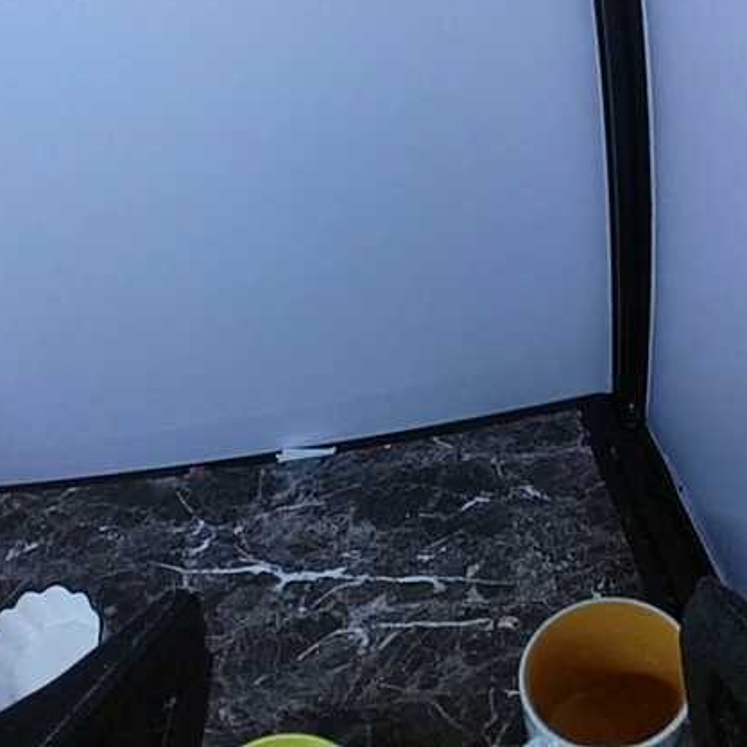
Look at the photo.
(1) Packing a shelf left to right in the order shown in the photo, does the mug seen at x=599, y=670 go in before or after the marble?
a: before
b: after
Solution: b
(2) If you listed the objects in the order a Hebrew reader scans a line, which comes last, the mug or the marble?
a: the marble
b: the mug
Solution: a
